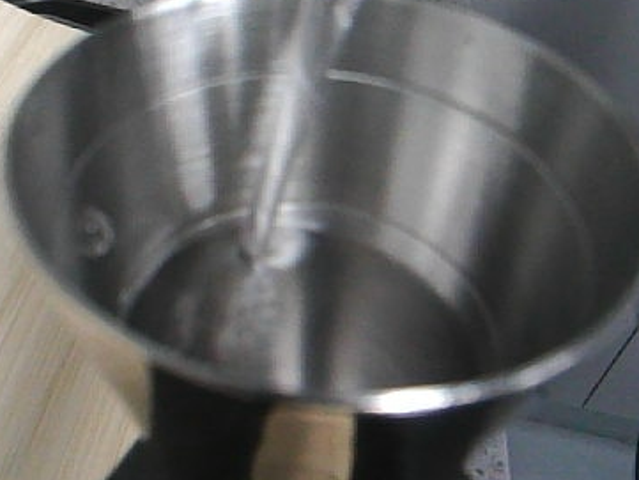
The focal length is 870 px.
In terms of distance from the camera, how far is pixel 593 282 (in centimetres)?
9.9

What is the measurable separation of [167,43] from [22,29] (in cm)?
24.3

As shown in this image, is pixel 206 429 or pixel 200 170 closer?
pixel 206 429

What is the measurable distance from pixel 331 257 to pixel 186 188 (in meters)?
0.024

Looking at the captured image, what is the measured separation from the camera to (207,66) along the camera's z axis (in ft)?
0.362

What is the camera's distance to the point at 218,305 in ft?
0.404

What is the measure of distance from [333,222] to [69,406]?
0.408 ft

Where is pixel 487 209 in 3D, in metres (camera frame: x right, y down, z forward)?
(0.022, -0.004, 0.116)

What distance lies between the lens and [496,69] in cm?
10.7

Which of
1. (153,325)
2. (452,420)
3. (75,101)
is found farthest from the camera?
(153,325)

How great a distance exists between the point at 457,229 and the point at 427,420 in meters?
0.060

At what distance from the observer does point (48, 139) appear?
0.092 metres

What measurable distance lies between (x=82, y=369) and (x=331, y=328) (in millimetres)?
126

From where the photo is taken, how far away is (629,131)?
0.093m

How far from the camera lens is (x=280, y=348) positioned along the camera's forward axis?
4.88 inches

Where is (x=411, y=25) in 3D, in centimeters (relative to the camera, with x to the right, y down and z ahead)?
(1.2, -2.7, 11.0)

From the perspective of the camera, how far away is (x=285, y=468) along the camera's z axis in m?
0.071

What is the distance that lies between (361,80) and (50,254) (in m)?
0.050

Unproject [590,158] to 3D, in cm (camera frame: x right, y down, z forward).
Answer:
(3.1, -0.9, 10.0)

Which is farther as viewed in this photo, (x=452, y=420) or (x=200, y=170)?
(x=200, y=170)

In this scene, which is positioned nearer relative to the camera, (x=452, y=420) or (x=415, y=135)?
(x=452, y=420)

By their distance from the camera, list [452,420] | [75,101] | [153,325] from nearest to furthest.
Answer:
[452,420]
[75,101]
[153,325]

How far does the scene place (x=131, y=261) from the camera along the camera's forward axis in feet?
0.377
